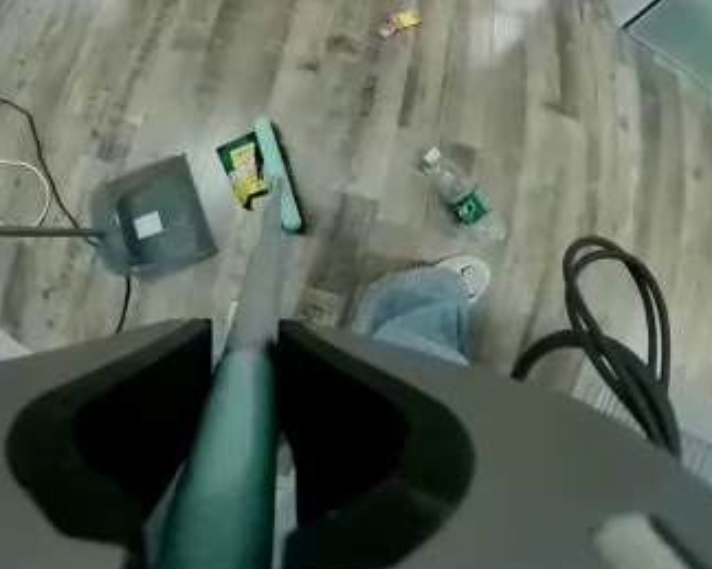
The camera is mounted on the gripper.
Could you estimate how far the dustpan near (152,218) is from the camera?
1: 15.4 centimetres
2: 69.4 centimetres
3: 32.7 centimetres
2
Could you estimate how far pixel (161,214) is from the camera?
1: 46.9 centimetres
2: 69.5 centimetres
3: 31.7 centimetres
2
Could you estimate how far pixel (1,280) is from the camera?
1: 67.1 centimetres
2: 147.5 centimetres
1
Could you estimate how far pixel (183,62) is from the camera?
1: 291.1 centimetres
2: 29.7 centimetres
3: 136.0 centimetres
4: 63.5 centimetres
4
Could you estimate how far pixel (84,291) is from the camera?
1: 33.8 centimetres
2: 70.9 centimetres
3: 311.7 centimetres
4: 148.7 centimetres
2
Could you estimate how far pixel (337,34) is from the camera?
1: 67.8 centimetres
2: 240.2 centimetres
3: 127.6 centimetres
1
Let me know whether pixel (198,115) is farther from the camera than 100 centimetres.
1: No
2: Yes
1
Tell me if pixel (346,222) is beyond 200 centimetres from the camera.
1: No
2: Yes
1
